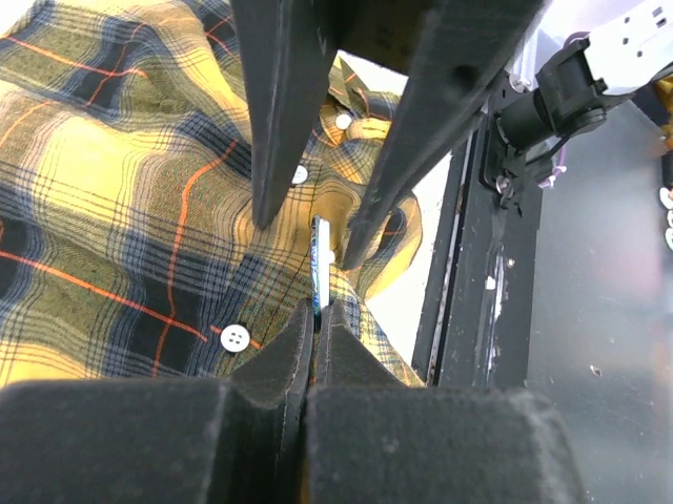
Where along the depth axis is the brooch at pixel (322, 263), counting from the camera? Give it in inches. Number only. 5.4
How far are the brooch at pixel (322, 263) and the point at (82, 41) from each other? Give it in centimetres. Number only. 23.2
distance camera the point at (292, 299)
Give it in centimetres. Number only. 17.9
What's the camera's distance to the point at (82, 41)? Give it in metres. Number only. 0.250
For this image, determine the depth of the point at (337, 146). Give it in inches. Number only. 12.5
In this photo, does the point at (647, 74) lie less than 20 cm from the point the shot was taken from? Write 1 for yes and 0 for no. 0
